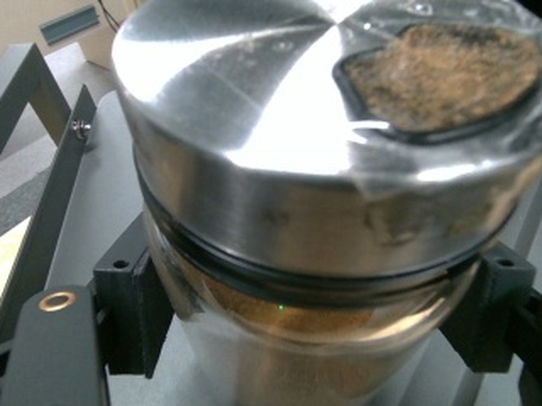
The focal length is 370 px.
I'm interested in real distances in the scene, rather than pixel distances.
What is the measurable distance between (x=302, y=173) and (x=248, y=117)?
0.01 m

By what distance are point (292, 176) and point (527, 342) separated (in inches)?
2.38

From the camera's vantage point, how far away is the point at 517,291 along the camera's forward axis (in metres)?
0.07

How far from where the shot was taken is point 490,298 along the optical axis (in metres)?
0.07

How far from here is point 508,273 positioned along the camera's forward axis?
0.07 m

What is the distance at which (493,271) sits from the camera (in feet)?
0.23

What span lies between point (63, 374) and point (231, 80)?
1.84 inches

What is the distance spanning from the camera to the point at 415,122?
45 mm

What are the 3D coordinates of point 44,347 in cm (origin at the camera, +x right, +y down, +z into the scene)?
(-3.4, 2.2, 5.3)

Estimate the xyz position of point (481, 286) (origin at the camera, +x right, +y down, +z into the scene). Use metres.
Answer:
(0.041, 0.016, 0.073)

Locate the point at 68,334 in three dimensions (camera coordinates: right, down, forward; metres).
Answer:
(-0.032, 0.021, 0.056)

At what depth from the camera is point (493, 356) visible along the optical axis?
0.08 m

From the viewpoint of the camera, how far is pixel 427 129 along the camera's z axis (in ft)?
0.14

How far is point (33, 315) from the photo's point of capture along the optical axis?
6.0 cm

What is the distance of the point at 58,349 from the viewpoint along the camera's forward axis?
0.05 meters
